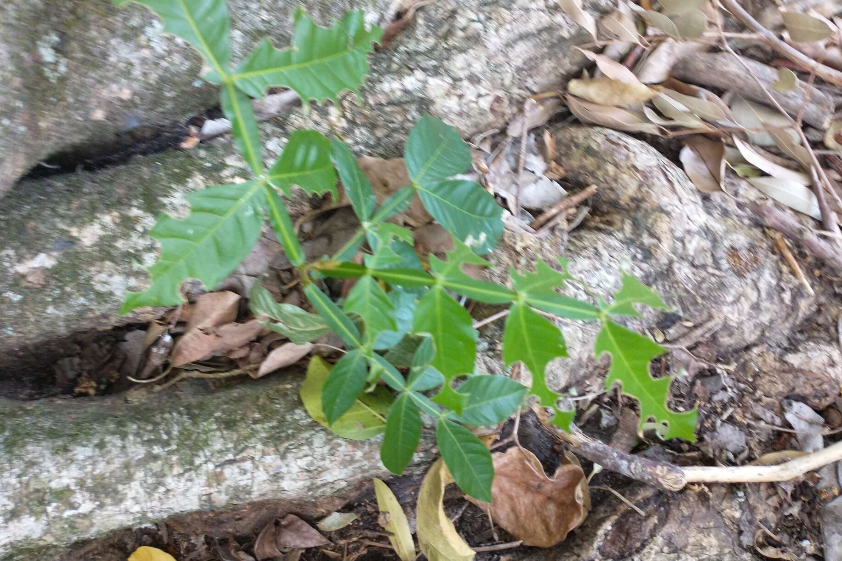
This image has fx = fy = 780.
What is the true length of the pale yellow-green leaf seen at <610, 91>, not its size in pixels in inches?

The actual length of the pale yellow-green leaf seen at <610, 91> is close to 2.4 inches.

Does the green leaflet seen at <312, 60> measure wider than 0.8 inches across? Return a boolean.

True

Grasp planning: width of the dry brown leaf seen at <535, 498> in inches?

The dry brown leaf seen at <535, 498> measures 2.2 inches across.

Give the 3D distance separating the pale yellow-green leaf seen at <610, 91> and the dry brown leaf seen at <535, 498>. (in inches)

Going straight from the pale yellow-green leaf seen at <610, 91> to the dry brown leaf seen at <535, 498> covers 10.9 inches.

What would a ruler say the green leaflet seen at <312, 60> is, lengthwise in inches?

At full length, the green leaflet seen at <312, 60> measures close to 3.1 inches.

